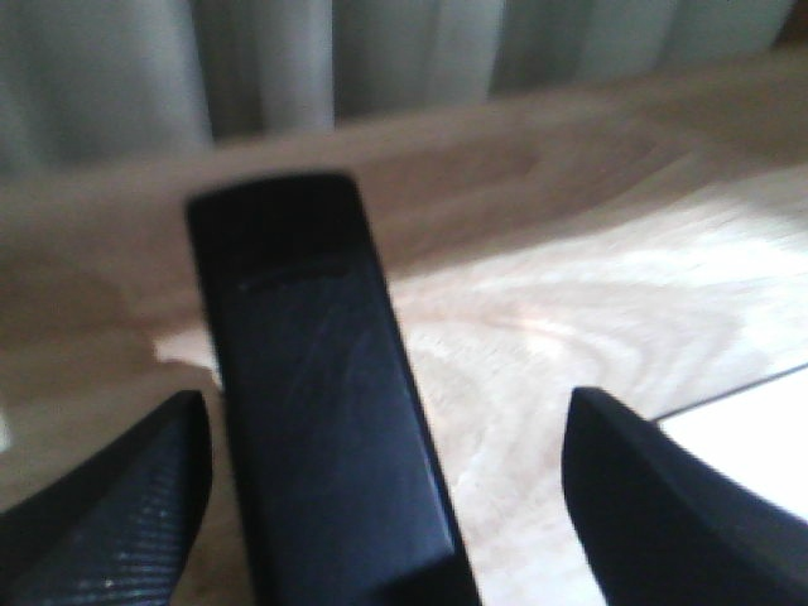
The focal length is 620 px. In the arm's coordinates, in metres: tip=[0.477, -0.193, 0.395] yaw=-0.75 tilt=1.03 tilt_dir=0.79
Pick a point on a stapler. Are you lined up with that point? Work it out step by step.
Stapler: pixel (316, 380)
Where the gripper would land if lowered straight down: (387, 437)
Gap right in the image ≈ -0.014 m
Gap up in the image ≈ 0.011 m
Image right, in the arm's axes = (cos(yaw), sin(yaw)) = (cos(-0.75), sin(-0.75)) = (0.732, -0.682)
Image up, in the arm's axes = (-sin(yaw), cos(yaw)) = (0.682, 0.732)
Move = gap right × image right + gap up × image up = -0.014 × (0.732, -0.682) + 0.011 × (0.682, 0.732) = (-0.003, 0.018) m
Target = tip + move = (0.477, -0.193) + (-0.003, 0.018) = (0.474, -0.175) m
Distance to move = √((-0.003)² + 0.018²) = 0.018 m
Lined up (within 0.02 m)? 0.018 < 0.02, so yes
